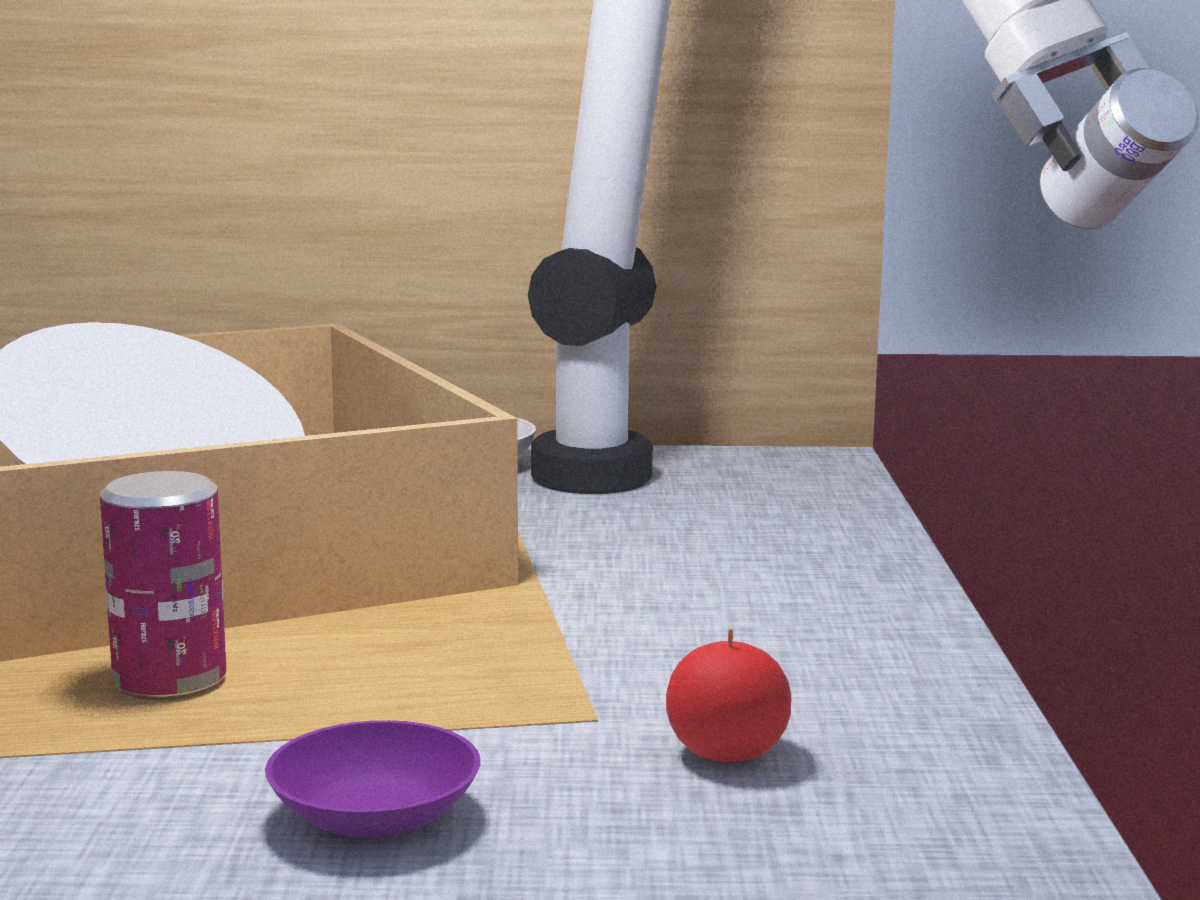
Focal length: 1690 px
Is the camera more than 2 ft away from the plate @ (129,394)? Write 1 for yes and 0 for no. 1
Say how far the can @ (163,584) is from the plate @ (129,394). 1.1 ft.
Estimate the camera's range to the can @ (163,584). 3.2 ft.
